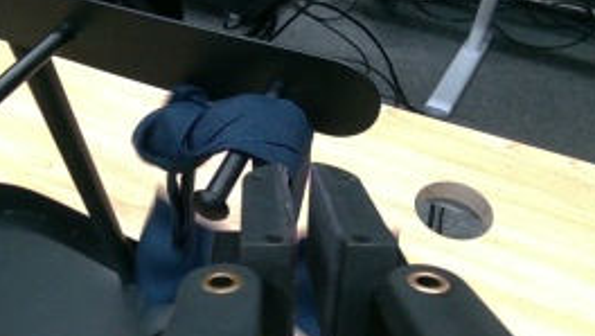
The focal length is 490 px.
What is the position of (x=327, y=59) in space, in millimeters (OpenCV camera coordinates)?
(7, -25, 115)

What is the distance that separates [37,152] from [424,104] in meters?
1.219

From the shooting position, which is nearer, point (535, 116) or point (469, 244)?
point (469, 244)

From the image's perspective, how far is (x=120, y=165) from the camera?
0.354 meters

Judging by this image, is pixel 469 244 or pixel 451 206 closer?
pixel 469 244

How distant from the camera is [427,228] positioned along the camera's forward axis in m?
0.320

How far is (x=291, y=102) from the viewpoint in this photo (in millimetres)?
122

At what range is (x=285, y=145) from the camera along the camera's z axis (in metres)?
0.100

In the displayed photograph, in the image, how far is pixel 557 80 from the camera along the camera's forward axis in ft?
5.040

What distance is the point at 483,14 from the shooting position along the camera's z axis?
1487mm

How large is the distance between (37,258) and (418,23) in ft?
5.395

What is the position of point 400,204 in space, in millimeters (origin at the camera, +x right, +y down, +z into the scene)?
(68, 24, 335)

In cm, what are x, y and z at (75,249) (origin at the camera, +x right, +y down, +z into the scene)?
(-14.0, 5.1, 29.6)

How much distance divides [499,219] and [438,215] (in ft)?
0.123

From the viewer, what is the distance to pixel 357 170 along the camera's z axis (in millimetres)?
355

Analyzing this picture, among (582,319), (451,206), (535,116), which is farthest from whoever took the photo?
(535,116)

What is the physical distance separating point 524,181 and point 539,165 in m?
0.022

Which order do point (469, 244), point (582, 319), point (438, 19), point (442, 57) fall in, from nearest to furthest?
point (582, 319), point (469, 244), point (442, 57), point (438, 19)

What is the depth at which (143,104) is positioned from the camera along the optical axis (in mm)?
403

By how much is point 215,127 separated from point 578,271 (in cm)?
28.0

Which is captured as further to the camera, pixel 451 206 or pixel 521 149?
pixel 521 149

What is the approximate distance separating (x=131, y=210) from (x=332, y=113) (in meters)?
0.240

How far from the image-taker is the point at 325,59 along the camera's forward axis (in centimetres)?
11.6
